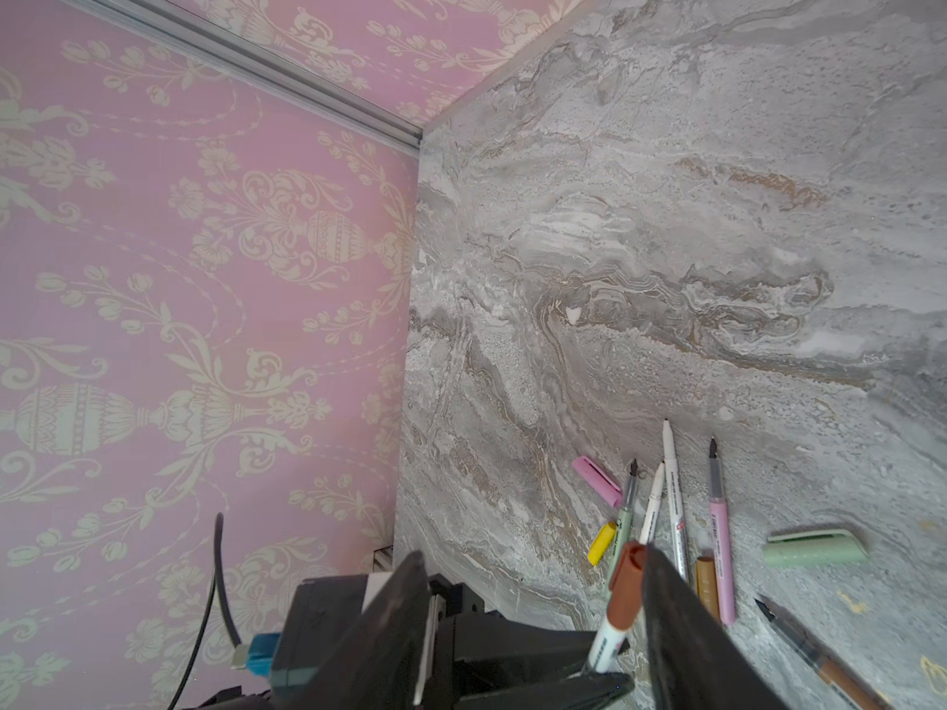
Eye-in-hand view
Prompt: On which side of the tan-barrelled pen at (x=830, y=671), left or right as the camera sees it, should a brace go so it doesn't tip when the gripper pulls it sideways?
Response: left

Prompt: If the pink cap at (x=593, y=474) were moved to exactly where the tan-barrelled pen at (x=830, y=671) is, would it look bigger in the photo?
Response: yes

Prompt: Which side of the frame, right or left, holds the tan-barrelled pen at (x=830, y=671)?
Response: right

